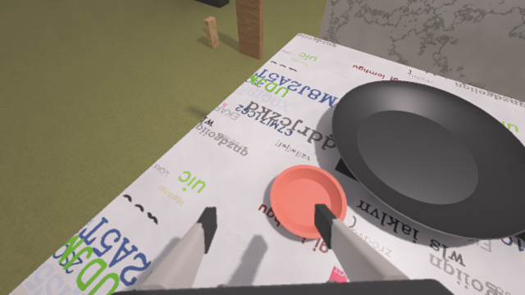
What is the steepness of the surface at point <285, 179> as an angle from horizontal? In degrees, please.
45
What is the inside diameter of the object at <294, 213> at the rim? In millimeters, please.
70
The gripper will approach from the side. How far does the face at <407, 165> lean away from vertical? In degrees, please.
90
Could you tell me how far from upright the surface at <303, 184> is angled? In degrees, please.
90
